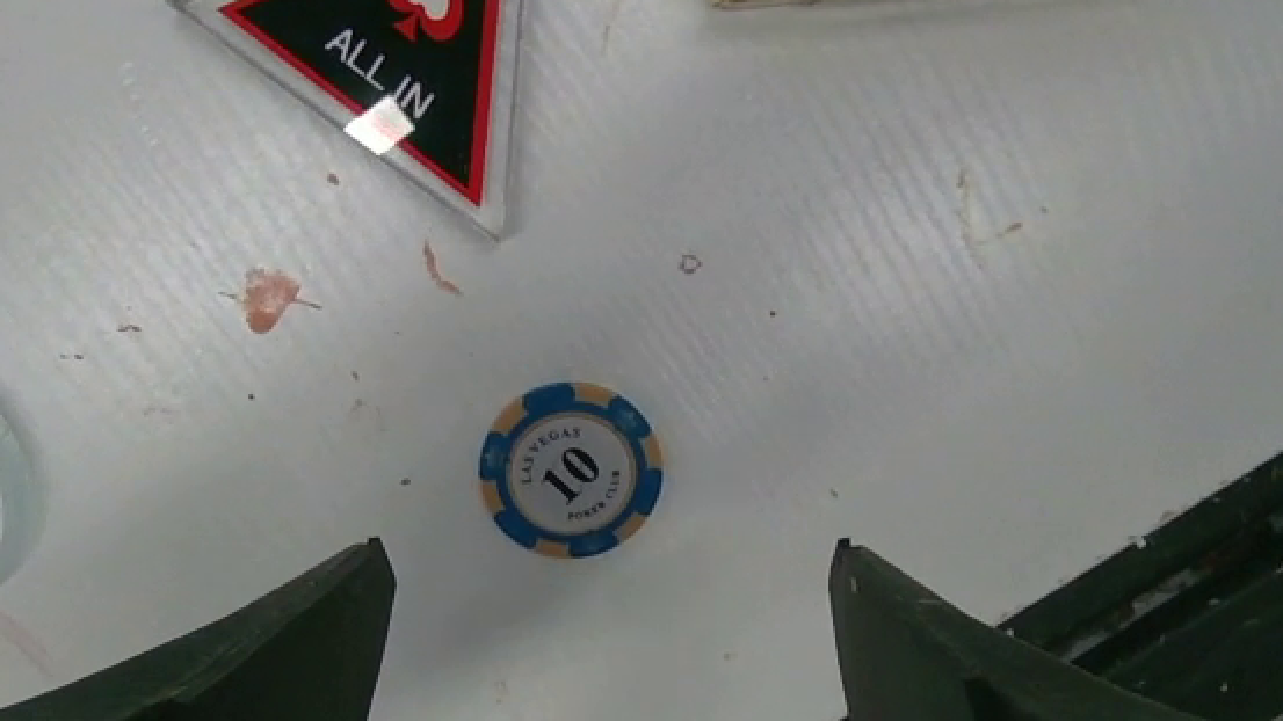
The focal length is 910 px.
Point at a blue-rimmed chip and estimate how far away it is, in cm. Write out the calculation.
Location: (571, 455)
Opposite edges: (481, 470), (662, 470)
Span in pixels = 662 - 481 = 181 px
Physical span: about 3.9 cm
Depth = focal length * physical span / span in pixels = 910 * 3.9 / 181 = 19.6 cm
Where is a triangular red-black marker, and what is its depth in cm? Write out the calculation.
Location: (395, 19)
Opposite edges: (238, 25), (497, 46)
Span in pixels = sqrt((497 - 238)^2 + (46 - 25)^2) = 260 px
Physical span: about 4.6 cm
Depth = focal length * physical span / span in pixels = 910 * 4.6 / 260 = 16.1 cm
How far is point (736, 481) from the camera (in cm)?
20.4
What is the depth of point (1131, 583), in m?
0.226
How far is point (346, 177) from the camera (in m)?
0.176
